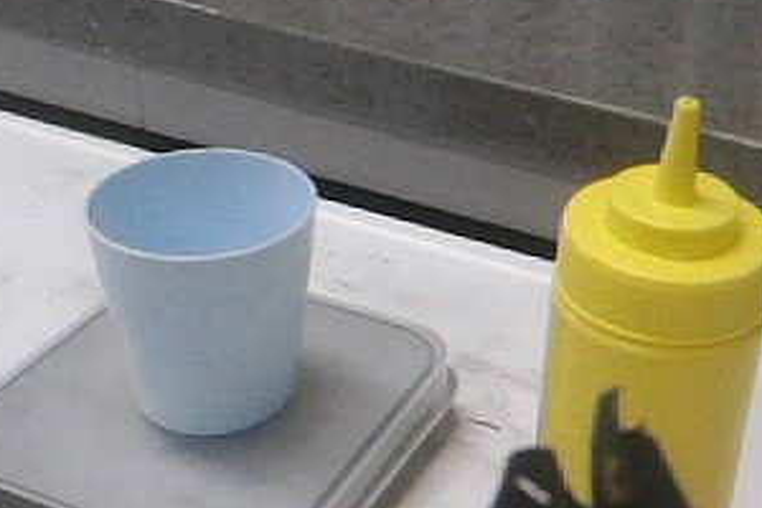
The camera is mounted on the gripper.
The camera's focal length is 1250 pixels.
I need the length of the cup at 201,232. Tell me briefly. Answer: around 100 millimeters
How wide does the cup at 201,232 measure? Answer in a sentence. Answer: It measures about 64 millimeters.
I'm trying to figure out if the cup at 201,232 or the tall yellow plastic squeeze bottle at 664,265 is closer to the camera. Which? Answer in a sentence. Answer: That would be the tall yellow plastic squeeze bottle.
